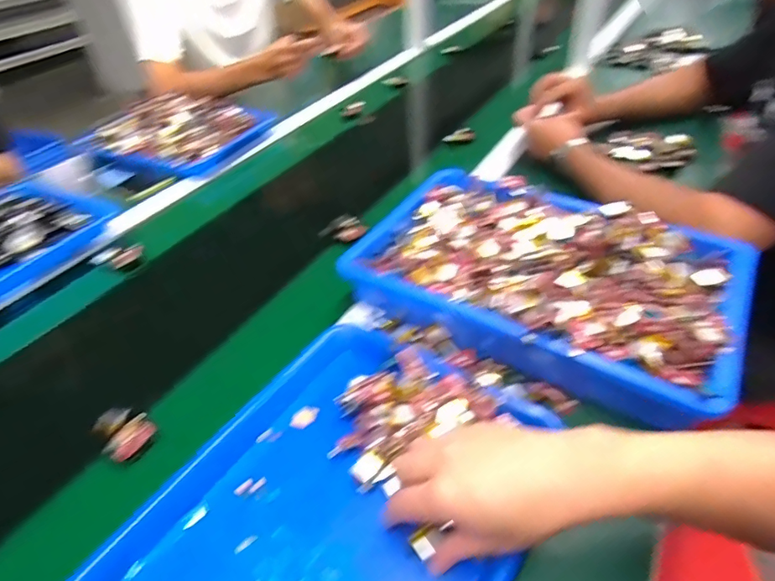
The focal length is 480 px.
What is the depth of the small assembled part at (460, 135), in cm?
88.0
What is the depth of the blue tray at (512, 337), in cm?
52.2
